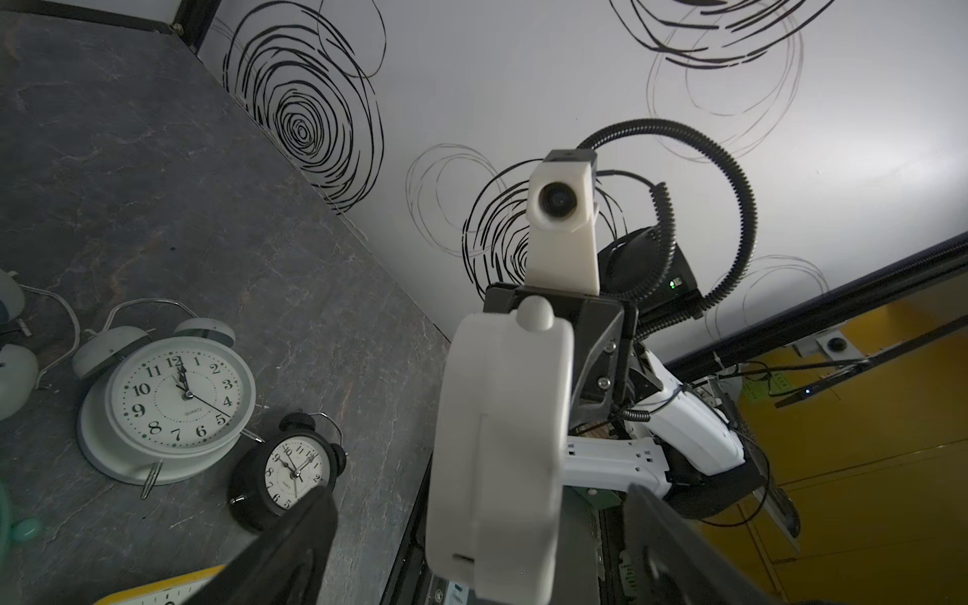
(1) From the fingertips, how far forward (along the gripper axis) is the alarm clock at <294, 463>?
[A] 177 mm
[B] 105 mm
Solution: A
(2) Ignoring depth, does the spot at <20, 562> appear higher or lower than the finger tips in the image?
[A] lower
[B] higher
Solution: A
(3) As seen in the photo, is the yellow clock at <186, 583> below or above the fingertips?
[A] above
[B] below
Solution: B
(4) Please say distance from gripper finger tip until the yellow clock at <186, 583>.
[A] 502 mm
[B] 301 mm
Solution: B
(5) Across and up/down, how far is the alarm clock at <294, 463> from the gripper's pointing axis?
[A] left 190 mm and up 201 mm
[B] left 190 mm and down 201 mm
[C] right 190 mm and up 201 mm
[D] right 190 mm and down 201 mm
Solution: B
